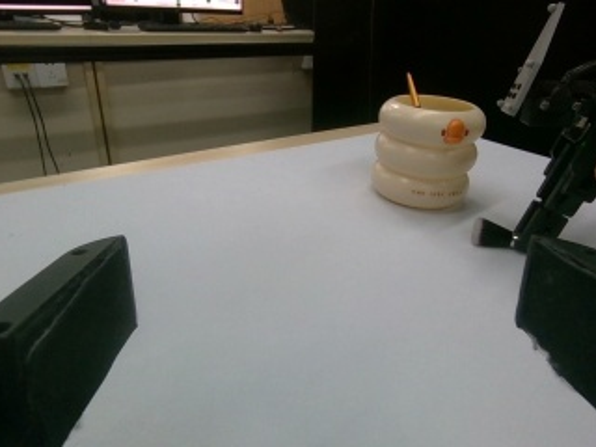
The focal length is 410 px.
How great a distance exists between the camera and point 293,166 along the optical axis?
511mm

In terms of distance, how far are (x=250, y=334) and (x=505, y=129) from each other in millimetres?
1220

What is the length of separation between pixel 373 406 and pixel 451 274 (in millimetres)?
147

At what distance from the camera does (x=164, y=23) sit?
1.728 meters

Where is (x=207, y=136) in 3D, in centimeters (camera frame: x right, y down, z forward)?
(-38.7, -37.0, 171.3)

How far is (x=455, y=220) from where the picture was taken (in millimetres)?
402

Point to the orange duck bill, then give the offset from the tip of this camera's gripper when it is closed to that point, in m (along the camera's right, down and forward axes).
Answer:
[457, 129], offset (0.138, -0.092, 0.255)

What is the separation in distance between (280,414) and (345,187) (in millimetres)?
299

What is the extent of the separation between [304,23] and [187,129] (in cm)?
92.4

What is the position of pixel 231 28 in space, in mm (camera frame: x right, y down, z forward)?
(-286, -838, 1724)

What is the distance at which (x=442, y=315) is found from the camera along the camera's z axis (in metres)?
0.274

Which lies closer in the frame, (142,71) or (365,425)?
(365,425)

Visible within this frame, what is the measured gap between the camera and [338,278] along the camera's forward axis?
0.998 feet

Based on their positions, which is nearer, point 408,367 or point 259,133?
point 408,367

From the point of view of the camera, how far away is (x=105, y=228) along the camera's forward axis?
34.9 cm

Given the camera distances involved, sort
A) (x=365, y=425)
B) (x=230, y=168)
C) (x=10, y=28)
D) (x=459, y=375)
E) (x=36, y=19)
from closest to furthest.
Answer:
(x=365, y=425) → (x=459, y=375) → (x=230, y=168) → (x=10, y=28) → (x=36, y=19)

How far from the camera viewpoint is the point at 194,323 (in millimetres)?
252

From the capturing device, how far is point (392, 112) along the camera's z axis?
39.5cm
